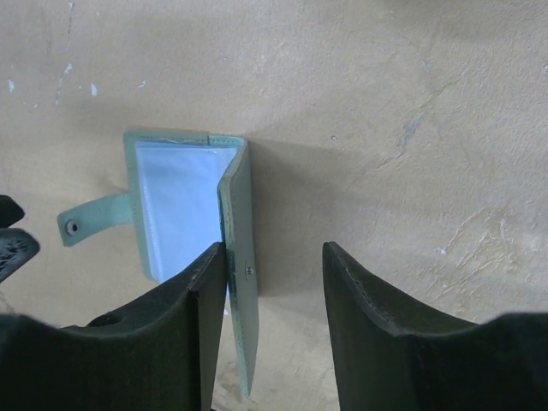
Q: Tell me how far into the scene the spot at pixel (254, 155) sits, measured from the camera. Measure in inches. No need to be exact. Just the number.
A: 8
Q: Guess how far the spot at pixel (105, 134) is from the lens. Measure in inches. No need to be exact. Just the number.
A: 9
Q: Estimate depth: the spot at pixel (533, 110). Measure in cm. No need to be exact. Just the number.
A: 16
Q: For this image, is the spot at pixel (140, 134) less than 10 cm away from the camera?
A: No.
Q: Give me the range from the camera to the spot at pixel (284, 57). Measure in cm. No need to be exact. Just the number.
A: 19
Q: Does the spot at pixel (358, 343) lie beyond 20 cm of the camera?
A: No.
